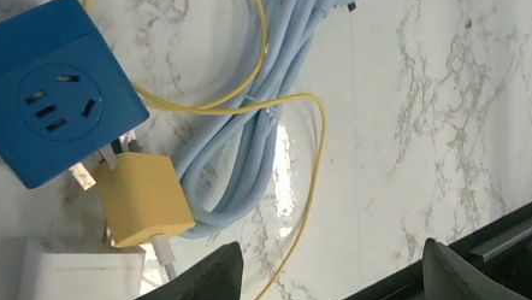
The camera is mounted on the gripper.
(1) If the gripper must move away from the yellow plug at (147, 198), should it shift right or left in this view?
(A) right (B) left
Solution: A
(2) Project the centers of the yellow plug at (147, 198) and the blue cube socket at (47, 84) onto the image's horizontal axis. Which end of the resulting interval, right or left, comes from the yellow plug at (147, 198)?
(A) right (B) left
Solution: A
(3) Calling sorted(objects, key=lambda o: o.y) on pixel coordinates with y pointing down, which is last, the blue cube socket at (47, 84) or the white cube at (70, 284)?
(A) the blue cube socket (B) the white cube
Solution: B
(4) If an object at the centre and the blue cube socket at (47, 84) were listed from right to left, would the blue cube socket at (47, 84) be listed after or before the centre object?
(A) before (B) after
Solution: B
